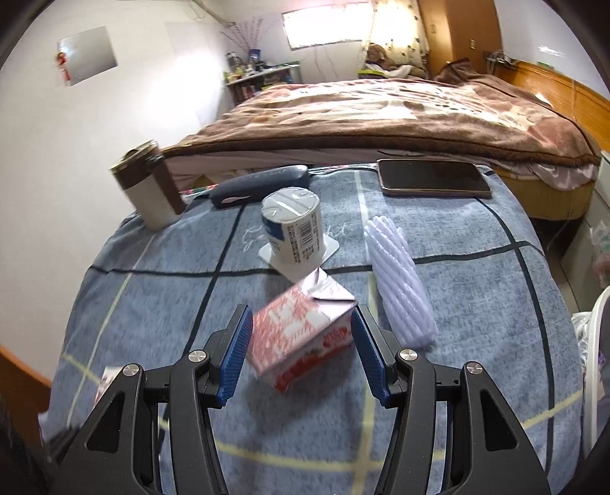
<question>Where along the depth axis is the phone at (435, 177), counting from the camera (centimetres)? Round it. Just the number.</question>
<answer>26</answer>
<question>Out of the upturned white tub at (294, 229) and the mug at (149, 187), which is closer in?</question>
<answer>upturned white tub</answer>
<question>What's nearer the camera in this picture, the spot at (132, 219) or the dark case at (259, 185)?</question>
<answer>dark case at (259, 185)</answer>
<question>Taking 26 cm as the threshold, is the pink-and-white carton at (301, 339) beyond it from the camera?</question>
<answer>no</answer>
<question>Looking at this photo, what's the depth of the spot at (261, 431) (centimetres)? Round it. Just the number.</question>
<answer>12</answer>
<question>How far is the spot at (399, 248) from where the picture was taken (centimetres)? Round it. Just the number.</question>
<answer>17</answer>
<question>The spot at (381, 233) closer than 34 cm to the lens?</question>
<answer>yes</answer>
<question>which one is more distant the spot at (150, 254) or the spot at (124, 358)</question>
<answer>spot at (150, 254)</answer>
